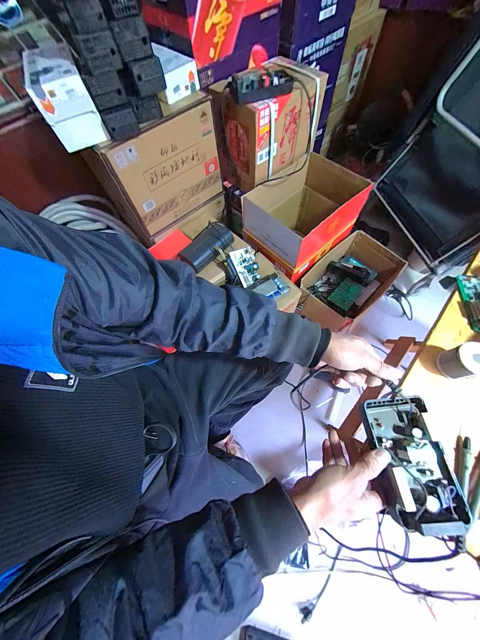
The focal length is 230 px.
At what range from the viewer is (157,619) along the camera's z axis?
211mm

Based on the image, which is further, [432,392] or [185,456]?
[185,456]

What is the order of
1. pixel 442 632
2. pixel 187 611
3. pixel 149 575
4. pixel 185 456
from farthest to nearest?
pixel 442 632 > pixel 185 456 > pixel 149 575 > pixel 187 611

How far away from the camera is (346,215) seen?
2.703 ft

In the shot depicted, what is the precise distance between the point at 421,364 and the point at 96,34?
0.892 metres

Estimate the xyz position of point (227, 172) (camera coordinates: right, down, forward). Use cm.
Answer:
(-5.1, -58.9, 89.8)

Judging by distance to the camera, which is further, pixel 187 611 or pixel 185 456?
pixel 185 456

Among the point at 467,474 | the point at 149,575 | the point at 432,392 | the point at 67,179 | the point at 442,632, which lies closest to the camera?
the point at 149,575

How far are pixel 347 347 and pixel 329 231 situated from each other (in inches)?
24.46

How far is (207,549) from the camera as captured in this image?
0.827 feet

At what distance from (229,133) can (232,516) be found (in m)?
1.007

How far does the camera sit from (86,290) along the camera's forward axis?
22.8 cm

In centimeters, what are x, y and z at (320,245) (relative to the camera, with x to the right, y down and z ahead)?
(30.3, -28.2, 84.7)

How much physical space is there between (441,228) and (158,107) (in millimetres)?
1008

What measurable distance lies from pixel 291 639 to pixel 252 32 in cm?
180.4

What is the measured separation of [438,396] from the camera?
1.239 feet

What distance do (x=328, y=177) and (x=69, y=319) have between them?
98.9 centimetres

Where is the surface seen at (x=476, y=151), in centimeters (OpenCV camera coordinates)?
(74.7, -53.2, 71.2)

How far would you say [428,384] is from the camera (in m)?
0.387

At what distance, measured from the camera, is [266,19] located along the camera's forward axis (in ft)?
2.268

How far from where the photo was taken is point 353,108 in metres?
1.255

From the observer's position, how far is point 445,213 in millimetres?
809

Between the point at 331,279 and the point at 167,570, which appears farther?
the point at 331,279
